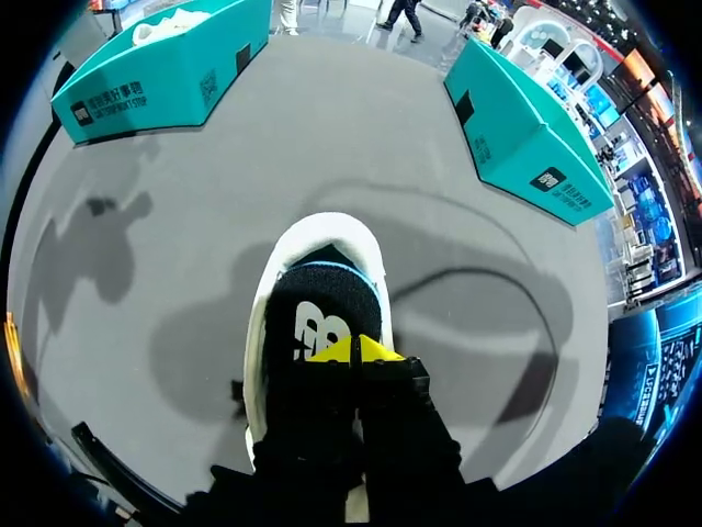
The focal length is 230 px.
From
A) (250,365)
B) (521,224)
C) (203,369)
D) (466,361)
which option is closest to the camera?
(250,365)

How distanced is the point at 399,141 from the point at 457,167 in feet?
0.308

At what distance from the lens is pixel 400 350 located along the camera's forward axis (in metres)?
0.203

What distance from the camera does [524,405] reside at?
0.215m

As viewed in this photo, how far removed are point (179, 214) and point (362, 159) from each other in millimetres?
213

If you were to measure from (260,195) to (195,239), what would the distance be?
3.10 inches

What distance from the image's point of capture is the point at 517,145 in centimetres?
22.6

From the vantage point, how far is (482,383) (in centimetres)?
21.1

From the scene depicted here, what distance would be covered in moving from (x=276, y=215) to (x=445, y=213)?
19.2 cm

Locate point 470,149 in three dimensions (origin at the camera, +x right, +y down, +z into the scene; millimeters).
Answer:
(187, -170, 324)

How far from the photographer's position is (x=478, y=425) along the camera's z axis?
194mm

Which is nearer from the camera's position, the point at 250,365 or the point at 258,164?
the point at 250,365

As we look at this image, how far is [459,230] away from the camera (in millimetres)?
263

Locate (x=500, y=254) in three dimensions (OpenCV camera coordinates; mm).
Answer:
(196, 1, 272)

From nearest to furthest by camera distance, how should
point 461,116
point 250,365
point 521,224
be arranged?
point 250,365
point 521,224
point 461,116

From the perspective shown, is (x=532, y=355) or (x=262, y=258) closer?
(x=262, y=258)

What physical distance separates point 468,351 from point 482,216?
17.7cm

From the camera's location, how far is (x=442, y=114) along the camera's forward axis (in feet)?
1.108

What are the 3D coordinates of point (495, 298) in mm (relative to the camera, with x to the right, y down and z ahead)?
(173, 56, 249)

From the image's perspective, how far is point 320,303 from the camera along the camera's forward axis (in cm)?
10.6

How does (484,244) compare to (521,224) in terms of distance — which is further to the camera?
(521,224)

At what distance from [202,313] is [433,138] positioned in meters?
0.364

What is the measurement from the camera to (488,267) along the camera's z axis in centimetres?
25.9
